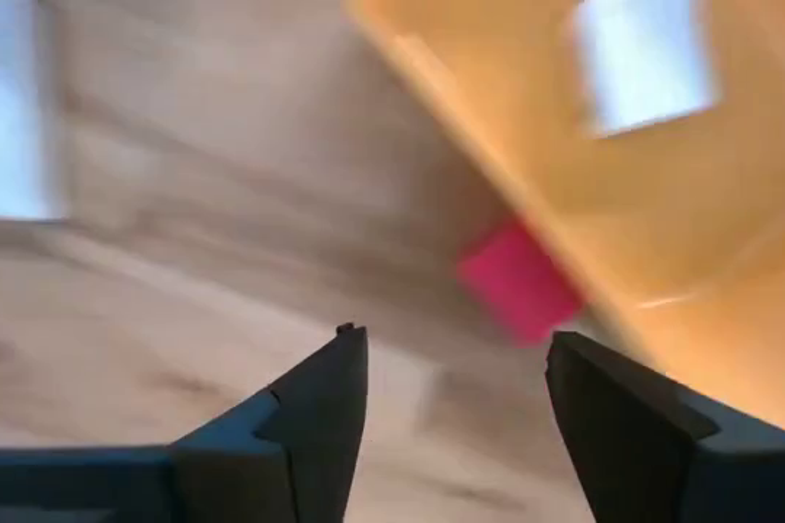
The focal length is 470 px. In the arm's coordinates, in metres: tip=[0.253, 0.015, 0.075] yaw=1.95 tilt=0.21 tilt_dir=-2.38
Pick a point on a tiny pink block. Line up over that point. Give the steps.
Tiny pink block: at (521, 279)
Where the gripper would land: (461, 275)
Offset right in the picture ≈ 0.023 m
Offset up in the picture ≈ 0.001 m
Picture right, in the arm's axes = (cos(yaw), sin(yaw)) = (cos(1.95), sin(1.95)) = (-0.370, 0.929)
Picture up, in the arm's axes = (-sin(yaw), cos(yaw)) = (-0.929, -0.370)
Move = offset right * picture right + offset up * picture up = 0.023 * (-0.370, 0.929) + 0.001 * (-0.929, -0.370) = (-0.009, 0.021) m
Target = tip + move = (0.253, 0.015) + (-0.009, 0.021) = (0.244, 0.036) m
Length of the move = sqrt((-0.009)^2 + 0.021^2) = 0.023 m
Lined up before the move (within 0.02 m)? 0.023 >= 0.02, so no
